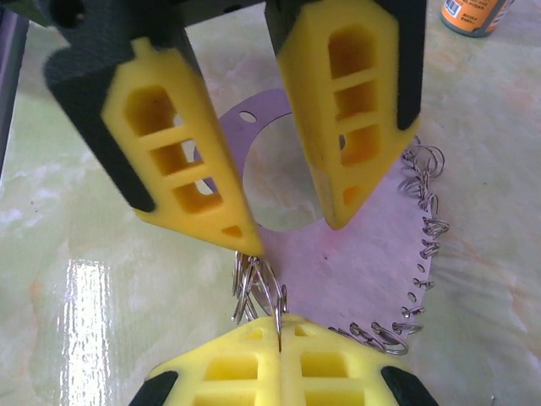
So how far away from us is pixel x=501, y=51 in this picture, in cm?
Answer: The distance from the camera to pixel x=501, y=51 is 29 centimeters.
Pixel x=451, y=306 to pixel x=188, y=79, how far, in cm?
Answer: A string stretched from pixel x=451, y=306 to pixel x=188, y=79 would measure 17 centimeters.
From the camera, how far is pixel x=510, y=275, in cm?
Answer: From the viewpoint of this photo, pixel x=510, y=275 is 18 centimeters away.
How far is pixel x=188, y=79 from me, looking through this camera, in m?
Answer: The camera sees pixel x=188, y=79 at a depth of 0.07 meters.
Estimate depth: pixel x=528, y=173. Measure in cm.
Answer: From where the picture was taken, pixel x=528, y=173 is about 22 centimeters away.
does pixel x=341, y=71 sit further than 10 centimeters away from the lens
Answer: No
